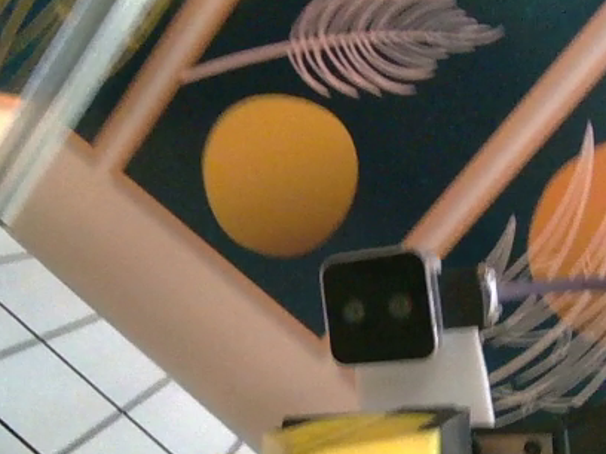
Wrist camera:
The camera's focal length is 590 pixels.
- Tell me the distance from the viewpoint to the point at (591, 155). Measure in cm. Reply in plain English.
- The depth of the point at (591, 155) is 58.3 centimeters.
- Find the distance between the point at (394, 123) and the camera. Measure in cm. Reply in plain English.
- The point at (394, 123) lies at roughly 63.0 centimeters from the camera.
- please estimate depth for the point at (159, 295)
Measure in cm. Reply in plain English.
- The point at (159, 295) lies at roughly 71.4 centimeters from the camera.
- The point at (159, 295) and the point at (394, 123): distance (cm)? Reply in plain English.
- Between the point at (159, 295) and the point at (394, 123), the distance is 34.1 centimeters.
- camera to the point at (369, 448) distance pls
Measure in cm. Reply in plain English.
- The camera is separated from the point at (369, 448) by 13.0 centimeters.
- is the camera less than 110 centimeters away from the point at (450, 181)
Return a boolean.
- True
